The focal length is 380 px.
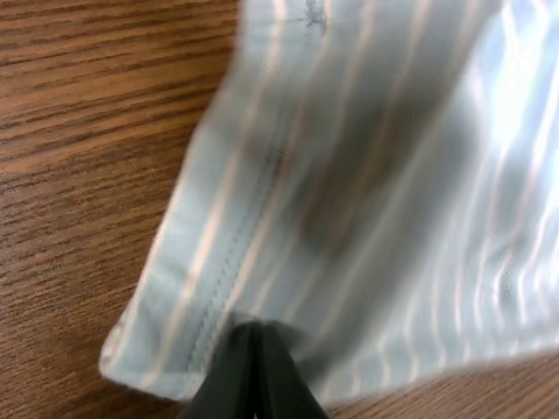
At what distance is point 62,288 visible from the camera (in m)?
0.079

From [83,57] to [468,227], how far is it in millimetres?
120

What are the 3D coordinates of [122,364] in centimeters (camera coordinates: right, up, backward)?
(-3.7, -3.7, -8.6)

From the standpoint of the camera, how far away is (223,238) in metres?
0.093

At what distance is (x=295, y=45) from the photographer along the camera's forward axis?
0.094 metres

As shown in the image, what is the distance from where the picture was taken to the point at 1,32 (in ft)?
0.232

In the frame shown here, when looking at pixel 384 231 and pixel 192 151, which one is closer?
pixel 192 151

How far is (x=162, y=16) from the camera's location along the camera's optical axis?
8.2 centimetres

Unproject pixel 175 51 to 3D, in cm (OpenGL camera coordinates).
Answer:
(-2.4, 3.6, -8.4)

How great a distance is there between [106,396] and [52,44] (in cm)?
7.9

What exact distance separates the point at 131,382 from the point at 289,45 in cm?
9.0

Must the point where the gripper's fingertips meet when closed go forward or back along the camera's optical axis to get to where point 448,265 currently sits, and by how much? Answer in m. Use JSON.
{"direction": "forward", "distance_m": 0.030}

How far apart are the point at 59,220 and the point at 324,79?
7.1 centimetres

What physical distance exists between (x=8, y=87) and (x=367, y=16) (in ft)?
0.284

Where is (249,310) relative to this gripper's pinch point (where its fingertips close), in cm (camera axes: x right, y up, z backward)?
(-0.2, 0.8, -0.4)

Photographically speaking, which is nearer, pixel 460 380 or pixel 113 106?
pixel 113 106

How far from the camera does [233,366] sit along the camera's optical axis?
0.231 ft

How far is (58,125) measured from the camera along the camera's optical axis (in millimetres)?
76

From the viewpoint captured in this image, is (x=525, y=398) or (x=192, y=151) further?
(x=525, y=398)

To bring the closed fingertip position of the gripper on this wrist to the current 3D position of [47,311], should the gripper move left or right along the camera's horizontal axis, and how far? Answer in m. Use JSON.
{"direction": "left", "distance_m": 0.044}

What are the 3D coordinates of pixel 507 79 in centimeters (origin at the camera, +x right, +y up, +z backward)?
(7.2, 4.1, -12.3)

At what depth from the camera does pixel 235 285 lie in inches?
3.79

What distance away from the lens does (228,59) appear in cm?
8.9

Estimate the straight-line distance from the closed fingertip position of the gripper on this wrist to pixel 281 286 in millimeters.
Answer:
16

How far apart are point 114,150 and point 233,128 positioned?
0.028 m

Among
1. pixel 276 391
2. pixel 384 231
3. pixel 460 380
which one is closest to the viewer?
pixel 276 391

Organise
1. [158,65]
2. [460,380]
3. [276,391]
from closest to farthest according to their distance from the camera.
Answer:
[276,391] < [158,65] < [460,380]
